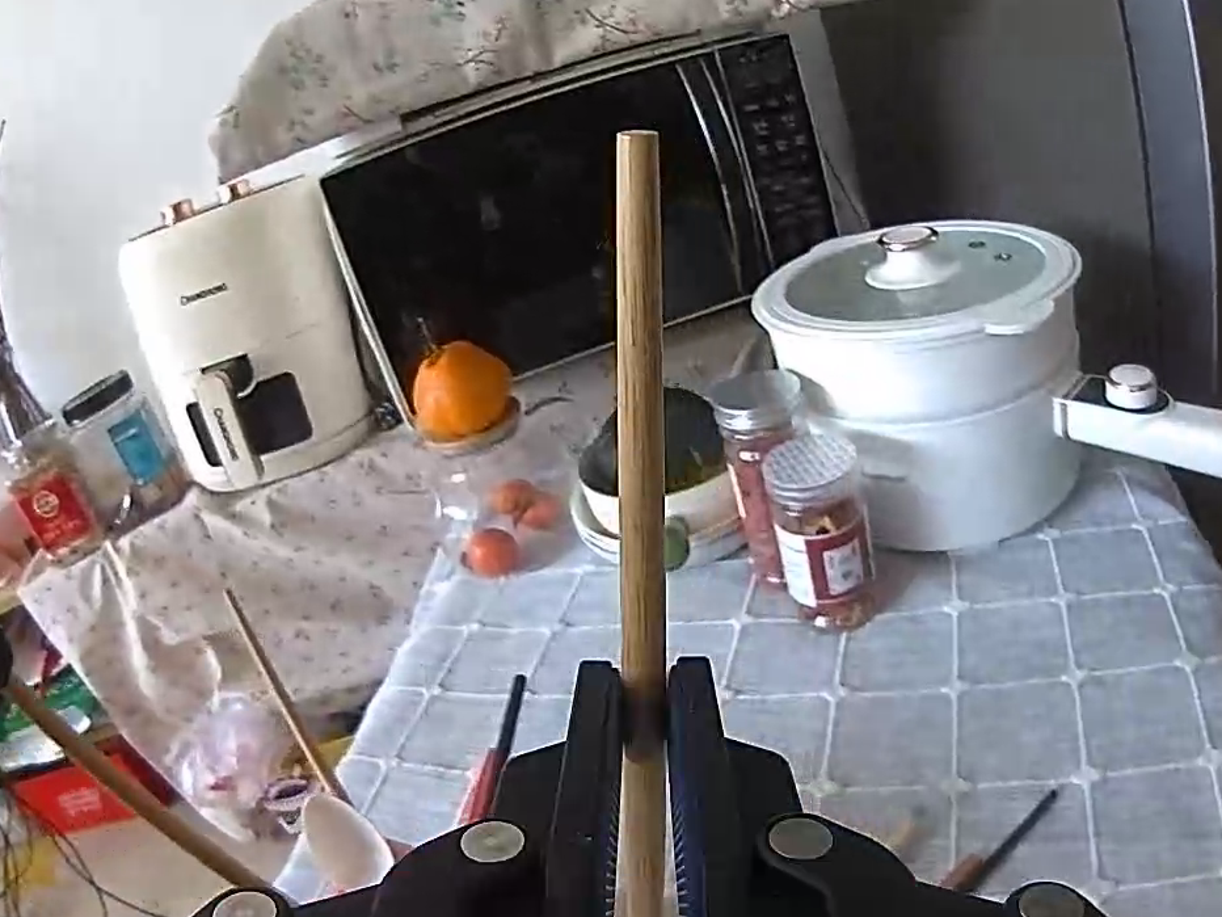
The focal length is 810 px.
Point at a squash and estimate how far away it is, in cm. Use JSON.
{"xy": [463, 386], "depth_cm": 60.4}
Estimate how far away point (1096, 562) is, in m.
0.479
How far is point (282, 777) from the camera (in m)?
0.805
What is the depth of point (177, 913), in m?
0.782
